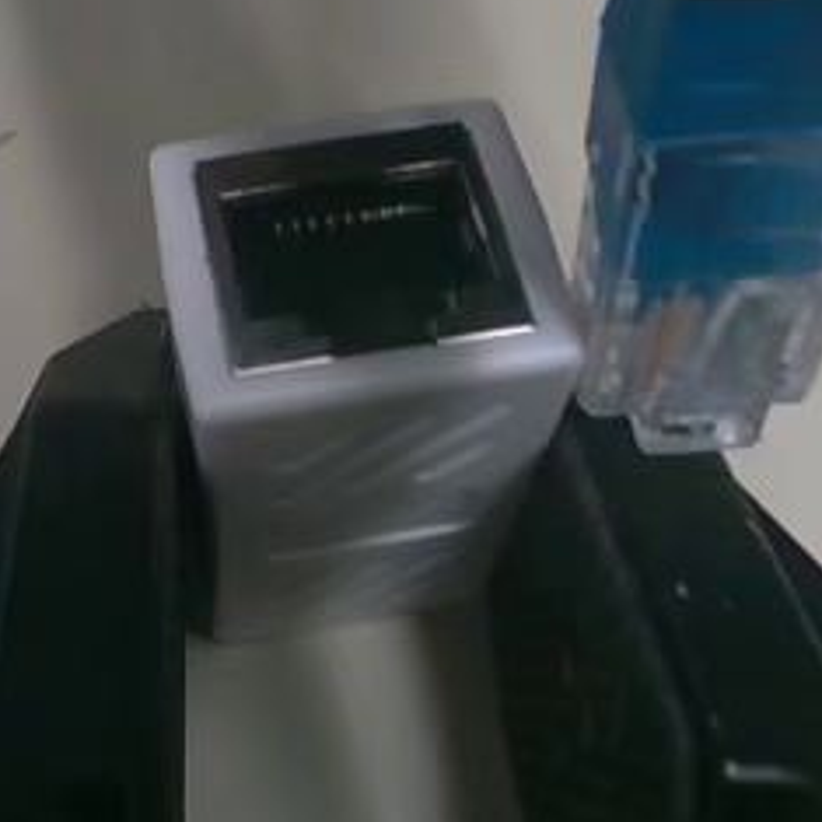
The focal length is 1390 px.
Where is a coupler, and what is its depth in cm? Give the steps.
Pixel: (355, 365)
Opposite edges: (182, 394), (580, 339)
Size in pixels = sqrt((580 - 182)^2 + (394 - 339)^2) = 402 px
Actual size ≈ 2.1 cm
Depth = focal length * actual size / size in pixels = 1390 * 2.1 / 402 = 7.3 cm
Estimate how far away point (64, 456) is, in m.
0.076
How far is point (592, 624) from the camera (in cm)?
7.0
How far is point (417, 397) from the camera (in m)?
0.073
